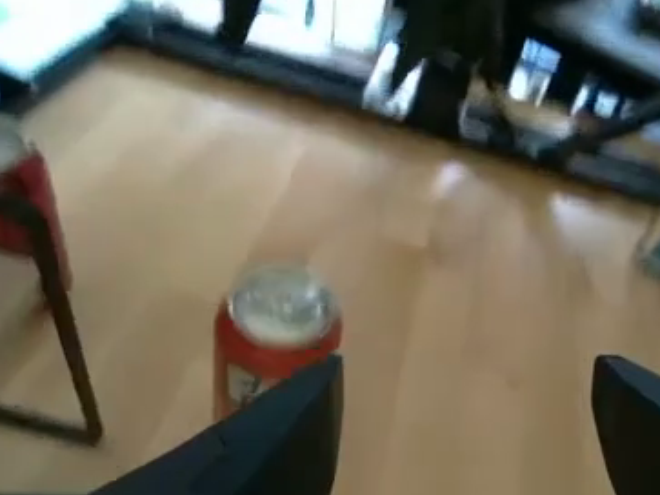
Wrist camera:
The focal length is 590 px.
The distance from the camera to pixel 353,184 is 584 mm.
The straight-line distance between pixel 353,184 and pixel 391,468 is 295 mm.
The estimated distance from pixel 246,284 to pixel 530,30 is 735 mm.
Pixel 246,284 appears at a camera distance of 304 mm.
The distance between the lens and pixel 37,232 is 241 mm.
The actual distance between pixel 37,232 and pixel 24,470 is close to 177 mm.
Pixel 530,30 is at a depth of 858 mm.
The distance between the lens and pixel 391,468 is 370 mm.
